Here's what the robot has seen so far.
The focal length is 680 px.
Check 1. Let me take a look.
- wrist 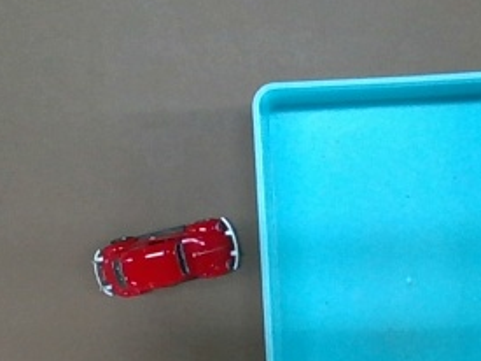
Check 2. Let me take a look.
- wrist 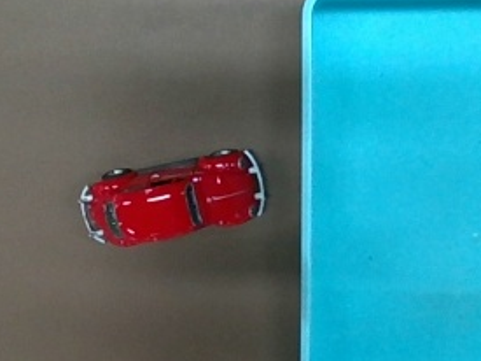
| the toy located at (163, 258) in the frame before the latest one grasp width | 41 mm |
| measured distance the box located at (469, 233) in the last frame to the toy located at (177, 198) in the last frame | 193 mm |
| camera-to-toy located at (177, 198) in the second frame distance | 404 mm |
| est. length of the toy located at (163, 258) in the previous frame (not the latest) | 117 mm |
